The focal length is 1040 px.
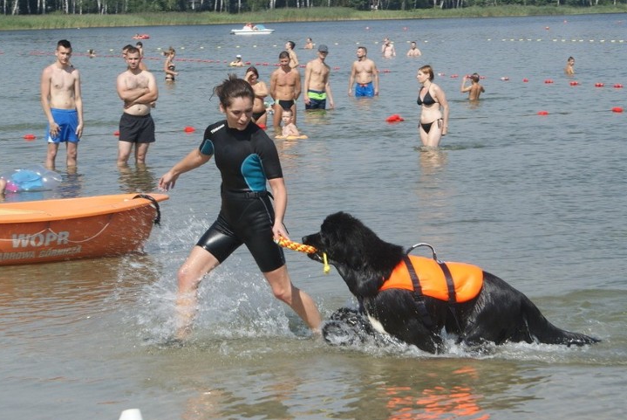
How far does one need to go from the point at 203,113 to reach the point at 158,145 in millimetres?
5659

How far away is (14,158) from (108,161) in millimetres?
1691

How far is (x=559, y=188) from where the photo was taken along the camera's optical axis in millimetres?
13083

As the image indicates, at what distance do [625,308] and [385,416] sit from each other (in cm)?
297

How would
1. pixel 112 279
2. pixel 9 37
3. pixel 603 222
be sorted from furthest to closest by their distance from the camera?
pixel 9 37, pixel 603 222, pixel 112 279

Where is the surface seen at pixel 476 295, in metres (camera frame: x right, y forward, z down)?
(1.00, 6.36, 0.52)

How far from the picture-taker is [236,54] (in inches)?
2062

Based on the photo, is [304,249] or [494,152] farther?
[494,152]

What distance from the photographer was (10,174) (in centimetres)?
1365

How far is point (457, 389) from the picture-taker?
6.07 metres

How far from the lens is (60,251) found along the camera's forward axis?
31.0 ft

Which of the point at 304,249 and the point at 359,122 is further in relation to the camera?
the point at 359,122

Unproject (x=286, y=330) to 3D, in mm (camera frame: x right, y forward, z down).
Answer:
(-192, 7416, 856)

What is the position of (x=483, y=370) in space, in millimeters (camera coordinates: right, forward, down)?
(1042, 6365, 984)

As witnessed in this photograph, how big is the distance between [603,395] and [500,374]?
647 mm

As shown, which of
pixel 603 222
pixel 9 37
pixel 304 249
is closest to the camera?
pixel 304 249

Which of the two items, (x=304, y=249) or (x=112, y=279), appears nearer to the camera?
(x=304, y=249)

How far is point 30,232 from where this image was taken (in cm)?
919

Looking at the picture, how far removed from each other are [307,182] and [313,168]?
1275mm

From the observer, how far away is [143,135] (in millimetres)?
13981

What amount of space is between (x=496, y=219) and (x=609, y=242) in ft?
4.96

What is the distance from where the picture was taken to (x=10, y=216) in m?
9.00

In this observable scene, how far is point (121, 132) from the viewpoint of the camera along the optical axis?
13941 mm
